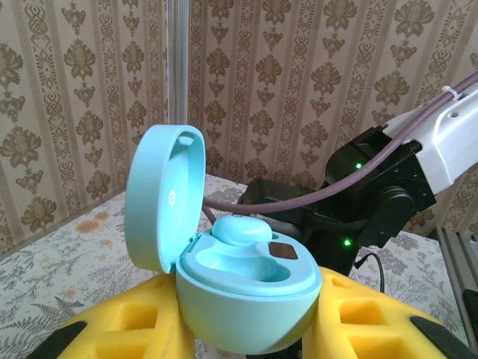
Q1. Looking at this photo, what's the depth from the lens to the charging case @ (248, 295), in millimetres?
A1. 61 millimetres

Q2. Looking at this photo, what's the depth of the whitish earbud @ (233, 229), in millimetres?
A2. 92 millimetres

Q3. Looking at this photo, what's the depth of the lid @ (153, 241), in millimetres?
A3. 64 millimetres

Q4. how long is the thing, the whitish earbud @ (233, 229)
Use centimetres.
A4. 2.0 centimetres

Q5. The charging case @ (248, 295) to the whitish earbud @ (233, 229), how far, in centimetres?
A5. 3.2 centimetres

